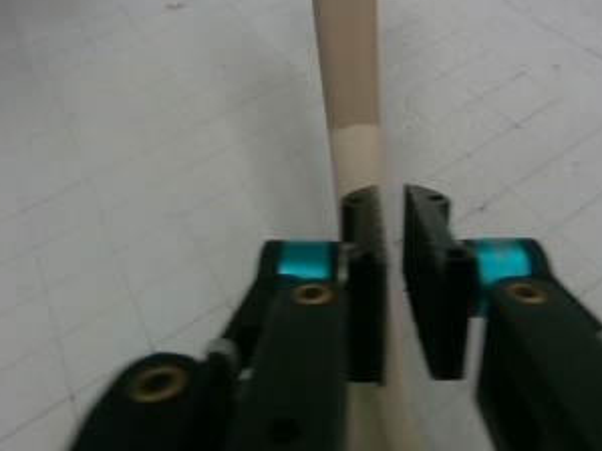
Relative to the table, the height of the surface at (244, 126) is 0.000 metres.
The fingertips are 0.024 metres off the table.
